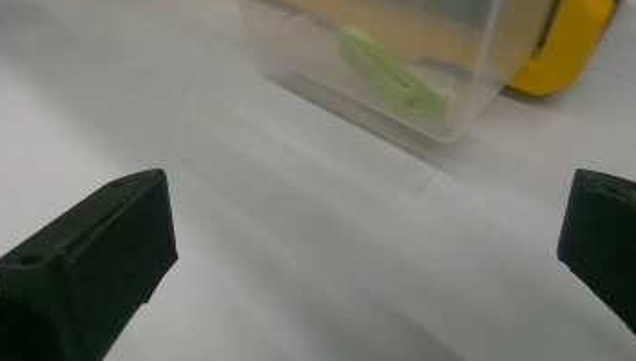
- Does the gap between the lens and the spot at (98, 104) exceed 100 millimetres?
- yes
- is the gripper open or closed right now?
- the gripper is open, with its two fingers wide apart.
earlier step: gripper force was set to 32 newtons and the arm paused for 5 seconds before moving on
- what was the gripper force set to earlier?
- 32 newtons
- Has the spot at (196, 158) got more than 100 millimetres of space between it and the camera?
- yes
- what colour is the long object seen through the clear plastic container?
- it's light green.
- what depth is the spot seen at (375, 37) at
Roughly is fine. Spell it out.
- one hundred thirty-two millimetres
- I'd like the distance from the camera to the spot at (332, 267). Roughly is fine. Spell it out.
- one hundred forty-two millimetres
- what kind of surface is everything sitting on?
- a plain, pale grey or white surface
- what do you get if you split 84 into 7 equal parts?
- each part is 12.
